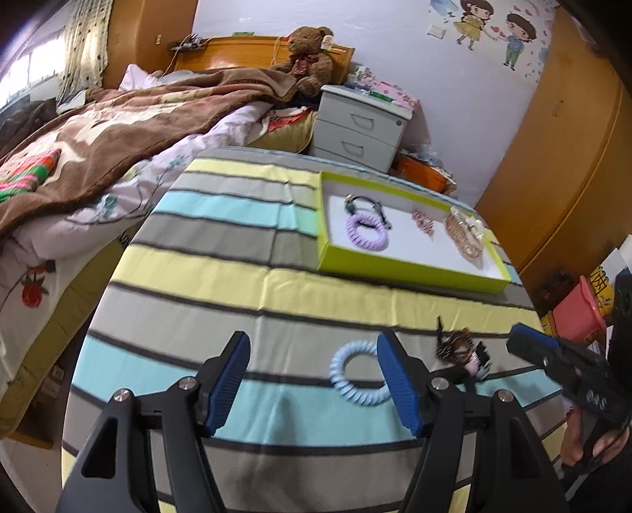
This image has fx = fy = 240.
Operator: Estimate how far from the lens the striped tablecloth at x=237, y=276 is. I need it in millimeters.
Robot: 206 mm.
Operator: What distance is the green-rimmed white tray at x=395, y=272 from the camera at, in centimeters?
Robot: 23.4 cm.
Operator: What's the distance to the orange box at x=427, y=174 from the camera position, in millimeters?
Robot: 1120 mm.
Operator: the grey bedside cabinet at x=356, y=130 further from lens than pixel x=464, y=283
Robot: Yes.
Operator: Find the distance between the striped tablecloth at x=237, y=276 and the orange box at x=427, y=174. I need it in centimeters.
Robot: 125.3 cm.
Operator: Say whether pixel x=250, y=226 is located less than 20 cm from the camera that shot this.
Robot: No.
